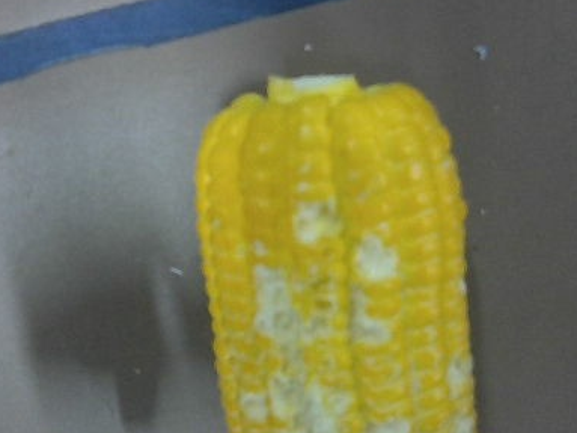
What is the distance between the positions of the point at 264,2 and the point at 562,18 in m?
0.068

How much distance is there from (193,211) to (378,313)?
0.060 m

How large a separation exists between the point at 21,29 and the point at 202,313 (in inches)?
3.00

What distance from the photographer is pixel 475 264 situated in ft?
0.557

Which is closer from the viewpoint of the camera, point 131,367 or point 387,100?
point 387,100

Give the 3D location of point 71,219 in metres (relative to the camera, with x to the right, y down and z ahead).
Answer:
(-0.050, 0.001, 0.159)

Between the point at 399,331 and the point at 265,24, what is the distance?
75 mm

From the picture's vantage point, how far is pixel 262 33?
154 millimetres

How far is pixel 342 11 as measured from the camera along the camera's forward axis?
6.09 inches

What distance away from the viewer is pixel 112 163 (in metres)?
0.157

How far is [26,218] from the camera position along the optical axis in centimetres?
15.8

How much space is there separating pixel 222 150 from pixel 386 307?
0.130 ft

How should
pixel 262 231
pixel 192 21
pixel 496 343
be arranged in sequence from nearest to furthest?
1. pixel 262 231
2. pixel 192 21
3. pixel 496 343

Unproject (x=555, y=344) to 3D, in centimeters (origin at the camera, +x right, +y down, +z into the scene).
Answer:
(6.6, 3.2, 17.6)

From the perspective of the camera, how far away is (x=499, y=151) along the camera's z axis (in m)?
0.164

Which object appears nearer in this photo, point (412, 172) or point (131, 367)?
point (412, 172)

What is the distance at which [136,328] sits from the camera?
16.6 centimetres

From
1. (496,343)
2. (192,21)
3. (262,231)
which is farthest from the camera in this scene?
(496,343)

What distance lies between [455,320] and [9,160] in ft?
0.336

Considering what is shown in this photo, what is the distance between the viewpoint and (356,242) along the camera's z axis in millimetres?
115

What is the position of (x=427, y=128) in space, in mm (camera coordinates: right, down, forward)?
(24, -15, 122)

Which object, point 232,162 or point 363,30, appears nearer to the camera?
point 232,162

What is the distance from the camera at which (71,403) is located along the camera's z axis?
16.9cm
